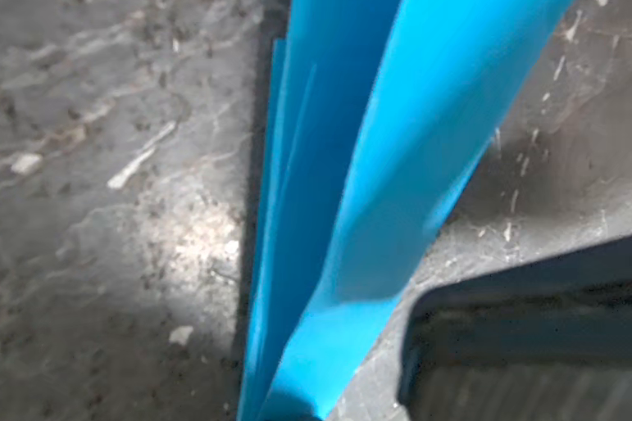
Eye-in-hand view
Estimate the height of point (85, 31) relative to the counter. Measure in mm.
0 millimetres
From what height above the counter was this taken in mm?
68 millimetres
